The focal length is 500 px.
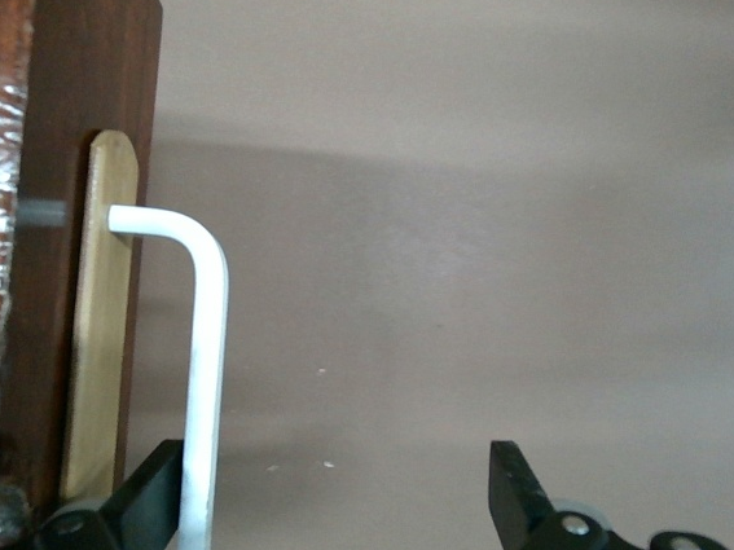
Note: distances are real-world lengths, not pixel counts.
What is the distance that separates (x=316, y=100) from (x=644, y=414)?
0.29 m

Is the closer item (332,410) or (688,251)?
(332,410)

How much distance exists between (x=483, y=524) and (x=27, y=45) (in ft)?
1.04

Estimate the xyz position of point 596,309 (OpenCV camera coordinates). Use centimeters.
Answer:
(14.8, 2.3, 32.1)

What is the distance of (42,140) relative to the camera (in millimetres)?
113

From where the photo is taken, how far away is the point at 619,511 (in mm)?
314

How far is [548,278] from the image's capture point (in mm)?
319

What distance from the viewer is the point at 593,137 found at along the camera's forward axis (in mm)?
329

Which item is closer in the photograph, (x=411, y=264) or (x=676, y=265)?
(x=411, y=264)

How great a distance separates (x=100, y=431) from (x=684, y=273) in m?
0.35

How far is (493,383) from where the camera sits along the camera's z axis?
0.31 metres

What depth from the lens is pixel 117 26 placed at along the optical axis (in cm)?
15.1

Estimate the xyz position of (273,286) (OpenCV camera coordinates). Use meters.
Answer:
(-0.055, 0.007, 0.298)

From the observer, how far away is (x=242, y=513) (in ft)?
0.94

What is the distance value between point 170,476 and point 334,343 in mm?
170

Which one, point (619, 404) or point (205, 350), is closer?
point (205, 350)

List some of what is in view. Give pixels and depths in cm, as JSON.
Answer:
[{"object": "handle bar", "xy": [203, 388], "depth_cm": 13.1}]

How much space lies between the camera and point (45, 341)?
11.9cm
